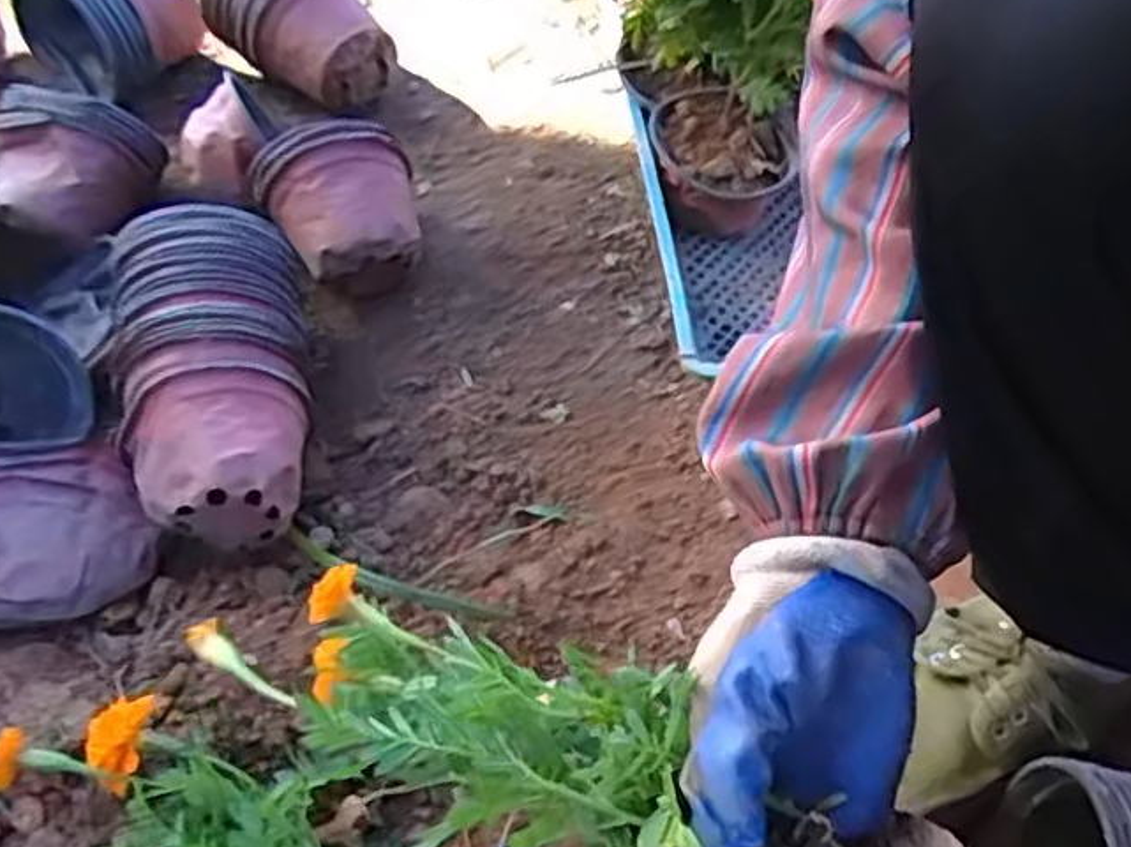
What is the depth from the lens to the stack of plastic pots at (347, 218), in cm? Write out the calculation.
Edges: (342, 118), (344, 292)
True size across the view ~ 11.3 cm
Size in pixels = sqrt((344 - 342)**2 + (292 - 118)**2) = 174 px
Focal length ~ 1000 px
Depth = focal length * true size / size in pixels = 1000 * 11.3 / 174 = 64.9 cm
